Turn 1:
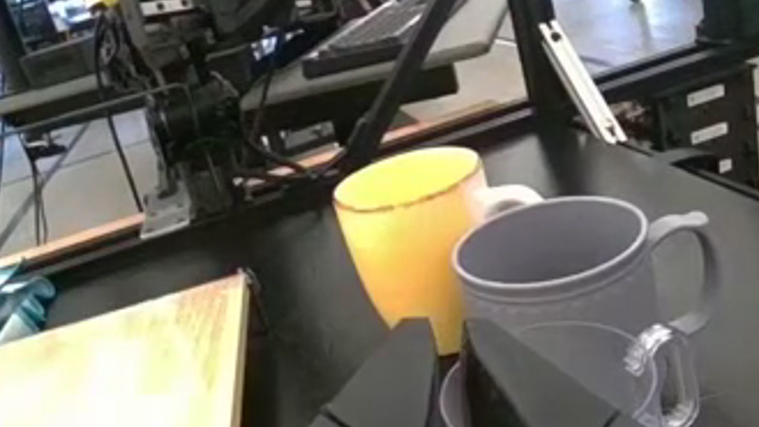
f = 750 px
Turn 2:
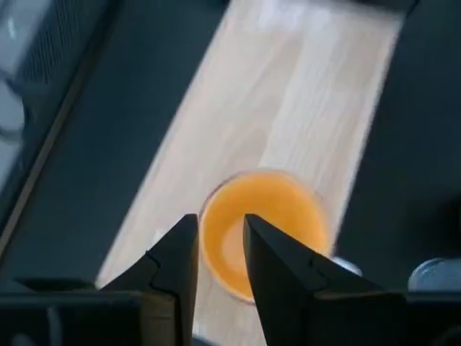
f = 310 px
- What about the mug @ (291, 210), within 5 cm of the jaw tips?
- No
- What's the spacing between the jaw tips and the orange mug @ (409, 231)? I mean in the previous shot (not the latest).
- 28.3 cm
